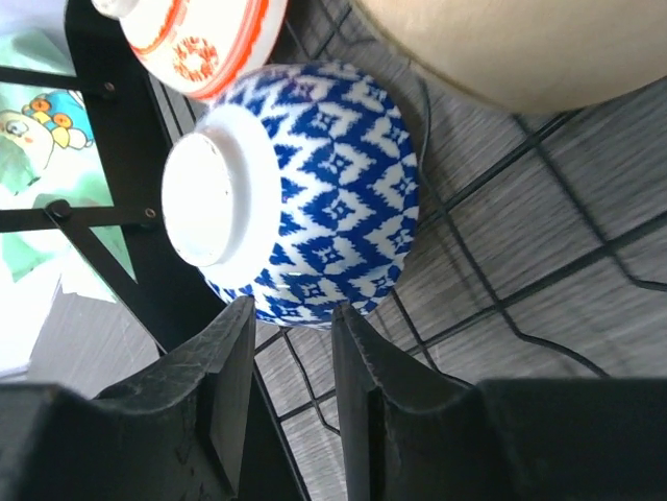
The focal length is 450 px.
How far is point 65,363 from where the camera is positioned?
1.999 feet

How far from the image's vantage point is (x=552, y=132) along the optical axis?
151 mm

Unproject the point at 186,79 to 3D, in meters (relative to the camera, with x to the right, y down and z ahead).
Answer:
(-0.072, -0.083, 0.214)

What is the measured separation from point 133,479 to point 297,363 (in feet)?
0.660

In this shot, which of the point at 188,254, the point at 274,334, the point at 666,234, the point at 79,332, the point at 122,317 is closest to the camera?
the point at 666,234

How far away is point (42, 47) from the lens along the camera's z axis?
1.079ft

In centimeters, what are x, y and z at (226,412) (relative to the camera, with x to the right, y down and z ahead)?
(-2.1, 3.1, 8.5)

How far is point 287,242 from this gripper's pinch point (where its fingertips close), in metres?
0.023

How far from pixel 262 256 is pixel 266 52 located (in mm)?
106

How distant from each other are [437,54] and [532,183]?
0.217 feet

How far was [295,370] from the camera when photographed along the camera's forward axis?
9.62 inches

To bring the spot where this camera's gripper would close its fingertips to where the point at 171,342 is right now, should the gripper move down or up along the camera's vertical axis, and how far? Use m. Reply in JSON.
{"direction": "down", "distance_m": 0.024}

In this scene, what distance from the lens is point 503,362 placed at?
0.559ft

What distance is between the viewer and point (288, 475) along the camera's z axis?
8.64 inches

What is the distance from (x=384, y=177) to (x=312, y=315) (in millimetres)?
57

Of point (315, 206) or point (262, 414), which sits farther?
point (262, 414)

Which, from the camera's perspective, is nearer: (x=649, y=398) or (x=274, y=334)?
(x=649, y=398)

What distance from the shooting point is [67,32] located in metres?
0.273

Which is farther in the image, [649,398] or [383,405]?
[383,405]

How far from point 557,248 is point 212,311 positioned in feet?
0.540

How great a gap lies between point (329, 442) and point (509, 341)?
11.7 centimetres

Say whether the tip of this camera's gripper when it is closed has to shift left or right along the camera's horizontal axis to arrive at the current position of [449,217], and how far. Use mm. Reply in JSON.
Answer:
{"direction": "right", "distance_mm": 57}

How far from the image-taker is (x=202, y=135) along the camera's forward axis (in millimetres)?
153

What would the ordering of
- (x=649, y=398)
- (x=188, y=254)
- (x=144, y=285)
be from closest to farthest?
(x=649, y=398) → (x=188, y=254) → (x=144, y=285)

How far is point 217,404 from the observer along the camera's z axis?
0.077 meters

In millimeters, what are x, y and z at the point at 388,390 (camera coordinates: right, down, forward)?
(9, 24, 76)

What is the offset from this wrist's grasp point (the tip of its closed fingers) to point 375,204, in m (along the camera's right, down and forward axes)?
(0.028, -0.035, 0.004)
